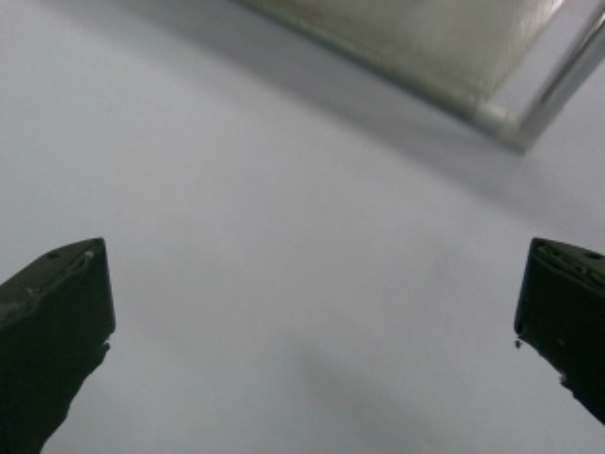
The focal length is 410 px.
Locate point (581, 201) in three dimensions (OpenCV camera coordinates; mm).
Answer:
(133, -12, 204)

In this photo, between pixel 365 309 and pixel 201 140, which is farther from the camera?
pixel 201 140

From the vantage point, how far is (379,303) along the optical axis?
171mm

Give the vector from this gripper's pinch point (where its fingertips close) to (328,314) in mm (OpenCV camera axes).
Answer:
(8, 29, 54)

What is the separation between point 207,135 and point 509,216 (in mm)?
152

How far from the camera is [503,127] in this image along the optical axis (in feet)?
0.716

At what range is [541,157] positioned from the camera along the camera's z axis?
21.6 cm

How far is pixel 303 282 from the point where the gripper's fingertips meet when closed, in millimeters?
63

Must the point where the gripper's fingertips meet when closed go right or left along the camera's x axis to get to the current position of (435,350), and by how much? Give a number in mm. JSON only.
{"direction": "right", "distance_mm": 50}

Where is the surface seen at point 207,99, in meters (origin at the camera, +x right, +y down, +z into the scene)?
(-0.052, -0.070, 0.222)

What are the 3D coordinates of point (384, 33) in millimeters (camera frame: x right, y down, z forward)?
(50, -120, 256)

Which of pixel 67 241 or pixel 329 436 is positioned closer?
pixel 329 436

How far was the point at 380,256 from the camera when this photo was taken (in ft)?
0.597

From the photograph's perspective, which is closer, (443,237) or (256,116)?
(443,237)

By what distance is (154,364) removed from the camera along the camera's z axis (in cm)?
15.2

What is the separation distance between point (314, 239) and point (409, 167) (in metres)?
0.063

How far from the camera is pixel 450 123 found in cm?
22.4

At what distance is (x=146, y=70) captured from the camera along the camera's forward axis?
0.754 ft

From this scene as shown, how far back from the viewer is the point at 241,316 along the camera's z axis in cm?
16.4

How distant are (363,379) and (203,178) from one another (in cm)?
11.4

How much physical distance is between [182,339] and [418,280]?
100mm

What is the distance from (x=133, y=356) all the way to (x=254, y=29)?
7.99 inches

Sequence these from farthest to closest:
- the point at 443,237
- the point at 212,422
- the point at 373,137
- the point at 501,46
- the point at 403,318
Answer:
the point at 501,46 → the point at 373,137 → the point at 443,237 → the point at 403,318 → the point at 212,422

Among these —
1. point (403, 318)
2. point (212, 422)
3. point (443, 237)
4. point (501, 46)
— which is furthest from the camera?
point (501, 46)

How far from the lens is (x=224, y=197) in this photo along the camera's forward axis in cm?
19.1

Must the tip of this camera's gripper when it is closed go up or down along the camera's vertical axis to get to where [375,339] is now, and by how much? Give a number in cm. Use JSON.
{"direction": "down", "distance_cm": 3.8}

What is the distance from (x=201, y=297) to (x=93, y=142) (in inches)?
4.05
